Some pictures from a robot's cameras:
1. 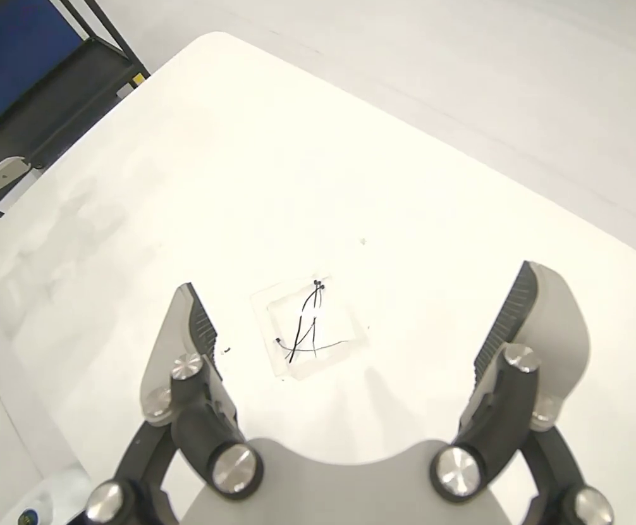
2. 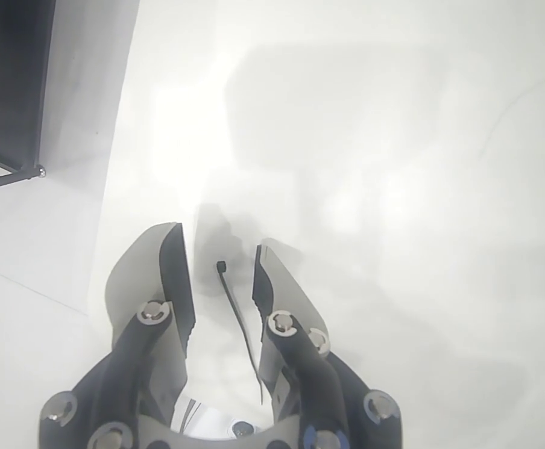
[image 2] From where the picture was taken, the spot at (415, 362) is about fifteen centimetres away.
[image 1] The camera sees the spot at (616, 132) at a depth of one hundred seven centimetres.
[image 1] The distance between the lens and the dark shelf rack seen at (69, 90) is one hundred fourteen centimetres.
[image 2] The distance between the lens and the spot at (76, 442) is five centimetres.
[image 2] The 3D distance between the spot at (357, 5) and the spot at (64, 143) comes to ninety-six centimetres.
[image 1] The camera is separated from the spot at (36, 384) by forty-one centimetres.
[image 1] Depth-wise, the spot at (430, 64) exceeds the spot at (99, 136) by eighty-three centimetres.
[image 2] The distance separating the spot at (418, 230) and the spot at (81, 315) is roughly one hundred twenty-one centimetres.
